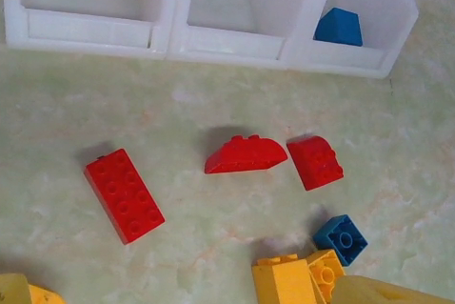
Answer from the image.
Farther from the gripper's fingertips: the red arch or the long red brick at (124, 194)? -> red arch
Moving the red arch horizontally to reach the blue brick at (338, 26): right or left? -> right
The long red brick at (124, 194) stays where it is. Does the blue brick at (338, 26) need to move up or down in the image to get there? -> down
If we drive the gripper forward 200 millimetres, do the fingertips stop short of the point where they'd be even with the blue brick at (338, 26)? (yes/no) -> Yes.
